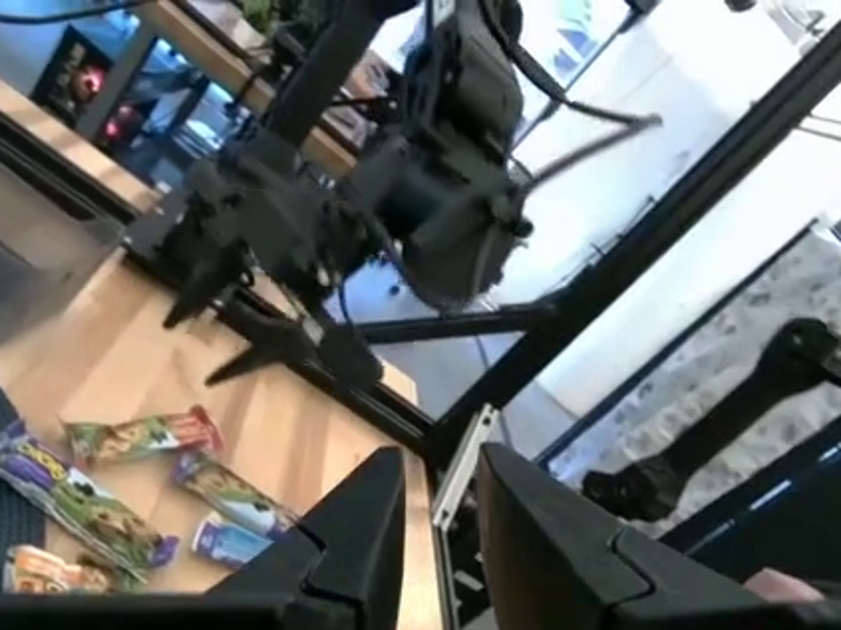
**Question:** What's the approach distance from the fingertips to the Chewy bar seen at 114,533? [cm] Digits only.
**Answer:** 23.6

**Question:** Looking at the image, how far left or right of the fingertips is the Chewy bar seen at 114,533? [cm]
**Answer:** left by 17.7

